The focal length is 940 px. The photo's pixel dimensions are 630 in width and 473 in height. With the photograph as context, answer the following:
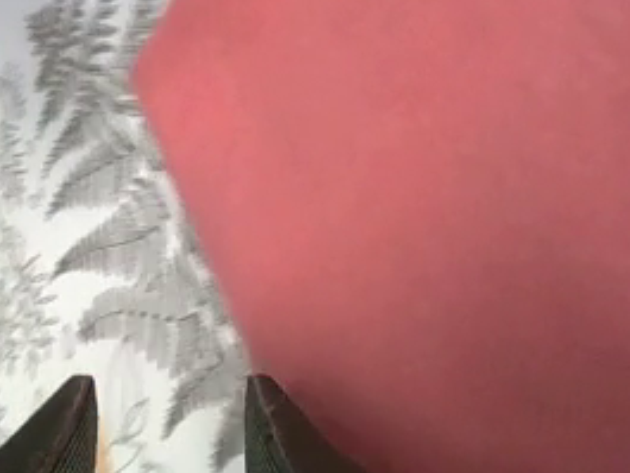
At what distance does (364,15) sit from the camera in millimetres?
163

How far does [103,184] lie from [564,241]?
0.459ft

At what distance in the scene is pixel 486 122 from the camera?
0.474 ft

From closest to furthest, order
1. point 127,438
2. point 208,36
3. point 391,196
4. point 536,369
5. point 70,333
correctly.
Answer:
point 536,369, point 391,196, point 208,36, point 127,438, point 70,333

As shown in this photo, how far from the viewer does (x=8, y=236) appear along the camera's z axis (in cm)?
27.7

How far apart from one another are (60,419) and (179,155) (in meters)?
0.092

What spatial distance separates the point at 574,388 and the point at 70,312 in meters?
0.154

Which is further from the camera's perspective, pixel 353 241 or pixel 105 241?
pixel 105 241

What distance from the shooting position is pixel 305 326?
166mm

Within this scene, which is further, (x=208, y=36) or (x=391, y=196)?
(x=208, y=36)

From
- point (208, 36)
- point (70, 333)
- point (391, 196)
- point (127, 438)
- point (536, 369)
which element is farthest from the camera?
point (70, 333)

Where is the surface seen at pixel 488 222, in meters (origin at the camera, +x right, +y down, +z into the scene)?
(0.025, -0.002, 0.142)

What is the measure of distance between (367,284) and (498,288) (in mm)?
24

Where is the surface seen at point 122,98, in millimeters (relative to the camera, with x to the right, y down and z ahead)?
(-50, -35, 238)

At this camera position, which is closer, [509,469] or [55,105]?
[509,469]

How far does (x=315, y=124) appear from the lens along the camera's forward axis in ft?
0.554

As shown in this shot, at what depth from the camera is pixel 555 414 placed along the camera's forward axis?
132mm

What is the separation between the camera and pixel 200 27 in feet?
0.636

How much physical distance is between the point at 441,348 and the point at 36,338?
0.151 metres

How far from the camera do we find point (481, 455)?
0.456 ft

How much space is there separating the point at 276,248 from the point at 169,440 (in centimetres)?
6.5

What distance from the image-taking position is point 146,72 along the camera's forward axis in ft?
0.688

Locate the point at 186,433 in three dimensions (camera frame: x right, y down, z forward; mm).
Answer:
(-29, 45, 208)
